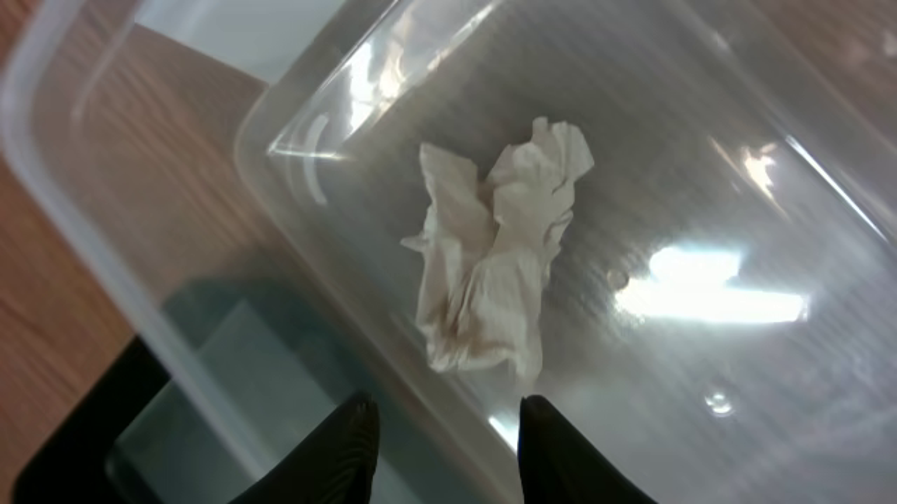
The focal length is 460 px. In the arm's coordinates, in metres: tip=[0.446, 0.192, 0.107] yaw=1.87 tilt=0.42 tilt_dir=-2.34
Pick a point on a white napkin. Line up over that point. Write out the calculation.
White napkin: pixel (481, 331)
Spot straight below the gripper: (477, 354)
Error right in the picture: about 0.001 m
Error up in the picture: about 0.007 m
Picture right, in the arm's axes = (cos(yaw), sin(yaw)) = (cos(1.87), sin(1.87)) = (-0.295, 0.956)
Picture up, in the arm's axes = (-sin(yaw), cos(yaw)) = (-0.956, -0.295)
Move = error right * picture right + error up * picture up = 0.001 * (-0.295, 0.956) + 0.007 * (-0.956, -0.295) = (-0.007, -0.001) m
New position = tip + move = (0.446, 0.192) + (-0.007, -0.001) = (0.439, 0.191) m
Distance to move = sqrt((-0.007)^2 + (-0.001)^2) = 0.007 m
Lined up before the move (within 0.02 m)? 0.007 < 0.02, so yes
